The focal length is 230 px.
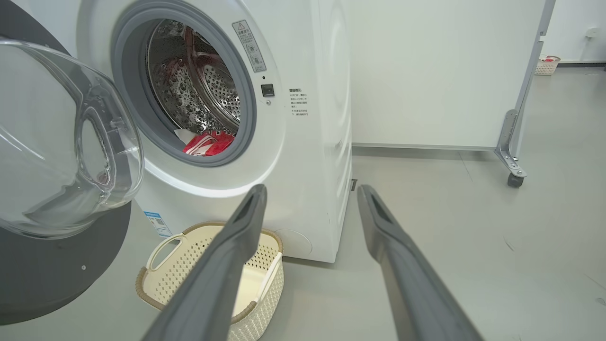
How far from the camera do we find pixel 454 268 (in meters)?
0.47

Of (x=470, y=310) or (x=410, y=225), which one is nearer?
(x=470, y=310)

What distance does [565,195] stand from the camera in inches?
21.10

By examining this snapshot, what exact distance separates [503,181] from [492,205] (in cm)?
12.1

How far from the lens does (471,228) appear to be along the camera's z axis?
1.797ft

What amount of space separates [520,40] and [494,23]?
0.08m

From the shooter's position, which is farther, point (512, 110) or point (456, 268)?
point (512, 110)

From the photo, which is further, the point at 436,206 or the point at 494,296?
the point at 436,206

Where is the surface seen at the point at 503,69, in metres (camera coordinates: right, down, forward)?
(0.577, -0.346, 0.651)

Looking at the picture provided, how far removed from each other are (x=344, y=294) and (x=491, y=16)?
80.7 cm

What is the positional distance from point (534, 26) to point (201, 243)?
1.02m

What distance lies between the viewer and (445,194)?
67.7 cm

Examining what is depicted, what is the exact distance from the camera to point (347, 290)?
50.8 centimetres

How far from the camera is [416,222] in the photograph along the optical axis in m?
0.62

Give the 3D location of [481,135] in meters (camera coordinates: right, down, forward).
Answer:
(0.598, -0.180, 0.773)

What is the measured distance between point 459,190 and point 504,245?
0.23 meters

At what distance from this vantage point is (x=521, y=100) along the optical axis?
2.232ft

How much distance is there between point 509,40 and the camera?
60.9 cm

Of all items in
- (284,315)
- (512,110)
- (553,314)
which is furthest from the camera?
(512,110)

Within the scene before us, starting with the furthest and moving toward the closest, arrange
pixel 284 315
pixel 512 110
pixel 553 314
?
pixel 512 110
pixel 284 315
pixel 553 314

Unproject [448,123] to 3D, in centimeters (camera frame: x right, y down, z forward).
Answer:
(48.9, -22.2, 77.8)

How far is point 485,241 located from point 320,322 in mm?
396

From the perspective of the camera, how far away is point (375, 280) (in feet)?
1.68
